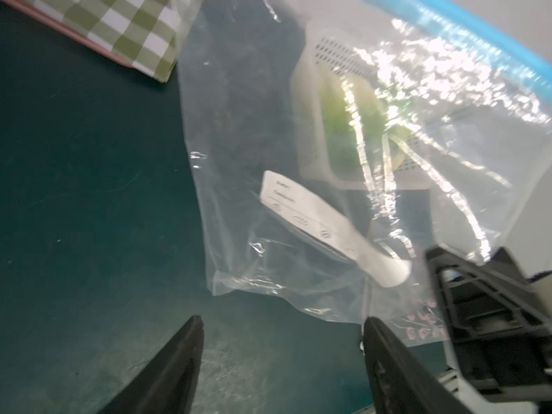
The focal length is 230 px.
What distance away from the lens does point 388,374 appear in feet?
0.255

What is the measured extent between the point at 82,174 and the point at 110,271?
0.345 feet

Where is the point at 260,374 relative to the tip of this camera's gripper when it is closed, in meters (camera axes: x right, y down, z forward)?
(-0.026, 0.181, 0.251)

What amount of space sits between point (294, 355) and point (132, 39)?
0.478 metres

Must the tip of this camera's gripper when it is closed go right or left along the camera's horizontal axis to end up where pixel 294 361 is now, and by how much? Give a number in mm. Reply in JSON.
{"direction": "right", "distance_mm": 28}

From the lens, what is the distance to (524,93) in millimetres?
153

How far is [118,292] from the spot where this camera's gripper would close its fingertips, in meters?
0.253

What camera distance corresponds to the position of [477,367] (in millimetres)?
158

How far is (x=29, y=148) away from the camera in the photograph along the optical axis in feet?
0.799

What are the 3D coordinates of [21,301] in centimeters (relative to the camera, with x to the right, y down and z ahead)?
(-23.9, 8.3, 23.1)

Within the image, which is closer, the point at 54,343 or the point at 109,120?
the point at 54,343

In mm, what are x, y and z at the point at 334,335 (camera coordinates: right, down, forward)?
(109, 223, 433)

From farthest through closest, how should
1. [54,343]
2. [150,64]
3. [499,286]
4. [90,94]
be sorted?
[150,64] > [90,94] > [54,343] > [499,286]

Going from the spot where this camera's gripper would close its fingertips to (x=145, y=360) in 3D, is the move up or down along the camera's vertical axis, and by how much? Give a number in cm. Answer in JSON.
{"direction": "down", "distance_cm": 11.6}

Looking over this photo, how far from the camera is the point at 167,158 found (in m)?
0.312

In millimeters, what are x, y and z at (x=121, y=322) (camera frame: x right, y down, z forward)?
(-171, 120, 269)

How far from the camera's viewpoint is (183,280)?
1.007 ft

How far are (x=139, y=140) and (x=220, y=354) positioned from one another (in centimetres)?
28.2

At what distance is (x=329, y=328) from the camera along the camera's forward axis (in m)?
0.429

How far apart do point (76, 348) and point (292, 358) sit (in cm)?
28.1

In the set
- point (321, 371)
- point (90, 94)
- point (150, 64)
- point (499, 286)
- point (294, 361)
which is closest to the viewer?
point (499, 286)

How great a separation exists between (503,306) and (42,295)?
1.272 ft

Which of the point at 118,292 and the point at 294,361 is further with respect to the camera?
the point at 294,361

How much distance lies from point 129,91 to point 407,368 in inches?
14.47

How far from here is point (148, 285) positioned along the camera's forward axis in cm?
28.6

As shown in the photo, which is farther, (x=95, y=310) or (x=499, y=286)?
(x=95, y=310)

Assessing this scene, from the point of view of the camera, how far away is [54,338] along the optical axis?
240 mm
